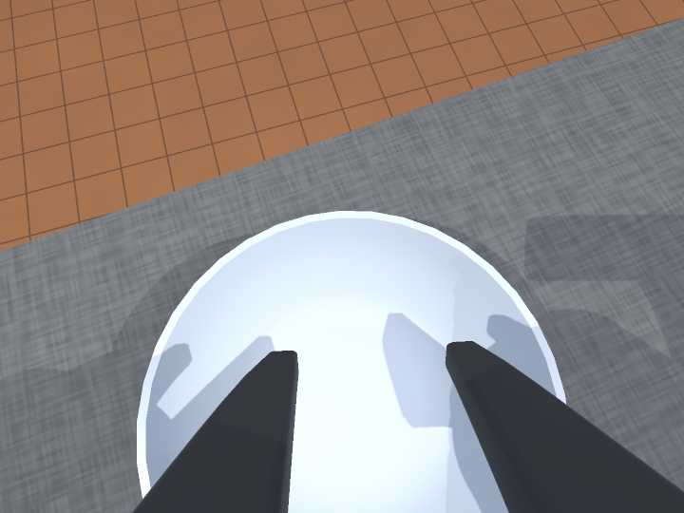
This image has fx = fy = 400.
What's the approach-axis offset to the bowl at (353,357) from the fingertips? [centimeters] The bowl at (353,357) is 5.8 centimeters ahead.
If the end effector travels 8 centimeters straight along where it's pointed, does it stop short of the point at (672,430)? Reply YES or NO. NO.
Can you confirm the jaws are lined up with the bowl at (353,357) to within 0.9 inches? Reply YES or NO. NO.
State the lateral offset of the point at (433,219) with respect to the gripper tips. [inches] 1.6 inches to the right, roughly.
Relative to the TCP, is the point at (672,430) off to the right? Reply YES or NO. YES.
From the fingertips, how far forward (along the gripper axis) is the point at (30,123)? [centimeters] 14.9 centimeters ahead.
